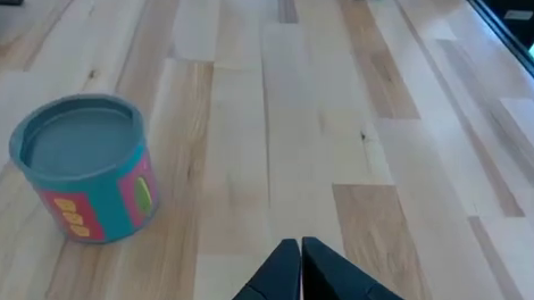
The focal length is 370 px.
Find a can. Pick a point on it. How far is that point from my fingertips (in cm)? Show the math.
Where the fingertips would meet: at (299, 254), depth ~ 11.0 cm
Can: at (77, 146), depth ~ 17.7 cm
Ahead = object depth - fingertip depth = 17.7 - 11.0 = 6.7 cm
Right of the fingertips ~ -10.1 cm
Down from the fingertips ~ -4.0 cm
Straight-line distance = sqrt(ahead**2 + right**2 + down**2) = sqrt(6.7**2 + (-10.1)**2 + (-4.0)**2) = 12.8 cm
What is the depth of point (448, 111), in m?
0.32
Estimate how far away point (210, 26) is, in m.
0.37
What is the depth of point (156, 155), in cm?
25.5
